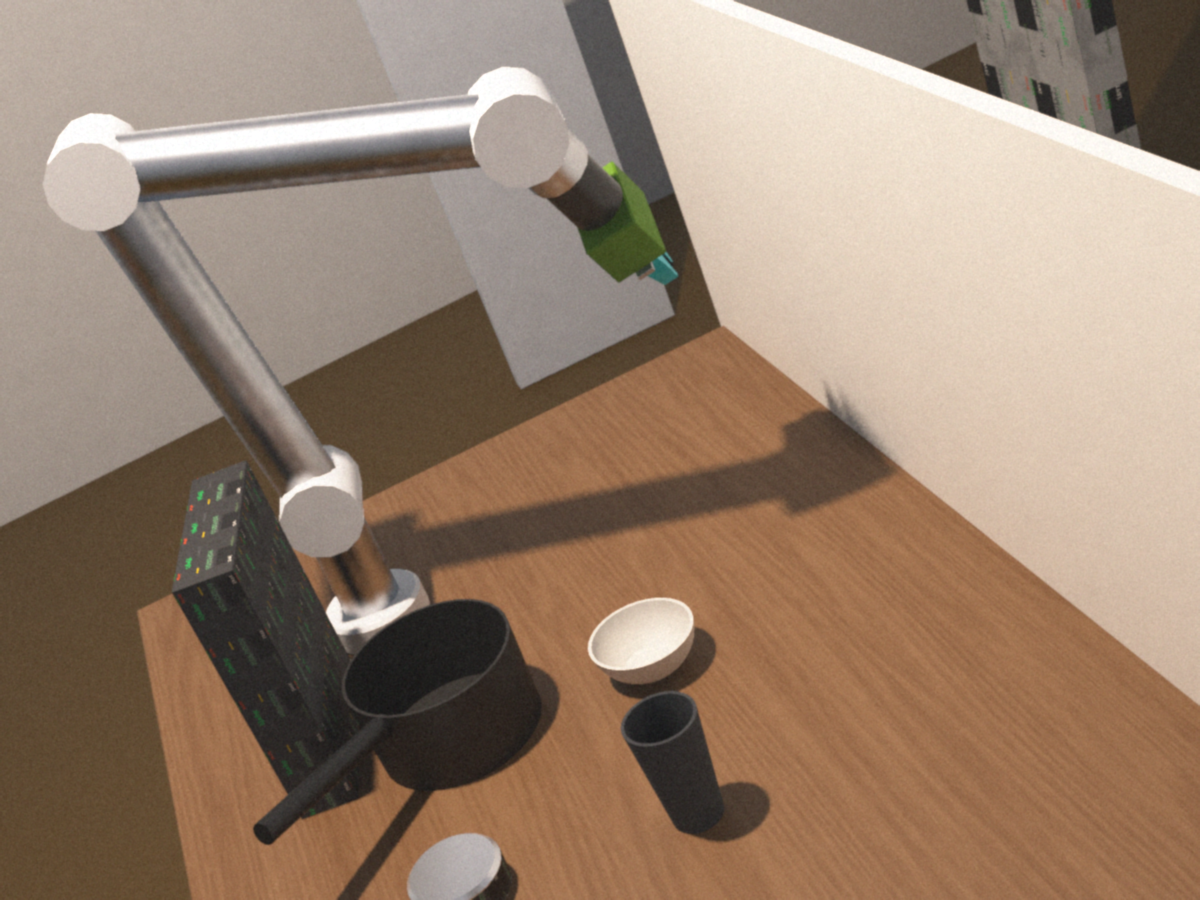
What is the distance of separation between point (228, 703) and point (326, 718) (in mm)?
269

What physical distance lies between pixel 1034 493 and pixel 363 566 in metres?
0.711

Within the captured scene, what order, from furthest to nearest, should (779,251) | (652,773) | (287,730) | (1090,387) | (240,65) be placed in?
(240,65)
(779,251)
(287,730)
(652,773)
(1090,387)

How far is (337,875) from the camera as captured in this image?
5.003 feet

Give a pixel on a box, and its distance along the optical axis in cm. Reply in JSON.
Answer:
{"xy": [264, 629], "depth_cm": 150.8}

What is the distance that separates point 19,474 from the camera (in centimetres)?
400.6

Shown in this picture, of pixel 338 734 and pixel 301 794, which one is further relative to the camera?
pixel 338 734

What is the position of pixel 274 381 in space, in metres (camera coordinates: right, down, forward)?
(-0.327, -0.069, 1.703)

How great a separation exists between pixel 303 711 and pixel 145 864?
51.95 inches

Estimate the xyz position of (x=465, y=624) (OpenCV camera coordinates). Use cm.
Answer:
(-13.3, 17.3, 167.8)

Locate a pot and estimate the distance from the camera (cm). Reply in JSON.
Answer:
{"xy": [418, 680], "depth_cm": 170.0}

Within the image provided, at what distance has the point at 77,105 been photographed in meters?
3.762

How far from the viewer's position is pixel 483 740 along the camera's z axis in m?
1.559

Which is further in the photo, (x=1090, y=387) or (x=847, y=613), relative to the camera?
(x=847, y=613)

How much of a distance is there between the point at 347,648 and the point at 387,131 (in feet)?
1.939

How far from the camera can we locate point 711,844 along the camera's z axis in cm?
139.8

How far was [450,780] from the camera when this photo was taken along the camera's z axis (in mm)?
1570

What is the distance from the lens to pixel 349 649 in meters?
1.818

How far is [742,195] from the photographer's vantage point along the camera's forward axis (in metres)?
1.856
